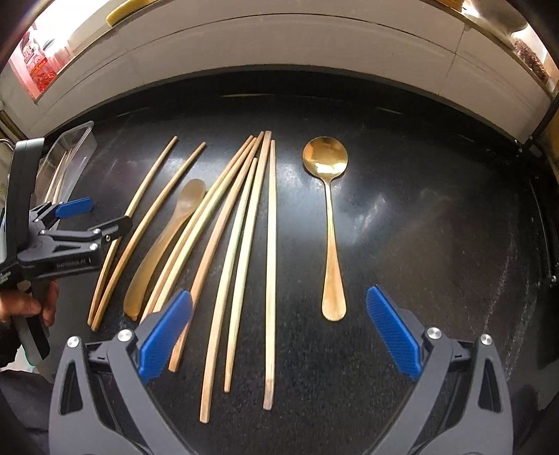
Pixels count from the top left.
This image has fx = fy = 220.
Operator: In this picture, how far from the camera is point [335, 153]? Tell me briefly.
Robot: 0.184 m.
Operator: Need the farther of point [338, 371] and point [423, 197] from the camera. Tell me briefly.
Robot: The farther one is point [423, 197].
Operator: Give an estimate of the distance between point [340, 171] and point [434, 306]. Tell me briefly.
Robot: Looks like 0.147 m.
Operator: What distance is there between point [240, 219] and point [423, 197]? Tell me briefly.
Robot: approx 0.176 m
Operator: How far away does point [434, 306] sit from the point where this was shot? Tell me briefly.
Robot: Point [434, 306] sits about 0.139 m away.
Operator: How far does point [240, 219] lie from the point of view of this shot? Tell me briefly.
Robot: 0.175 m.
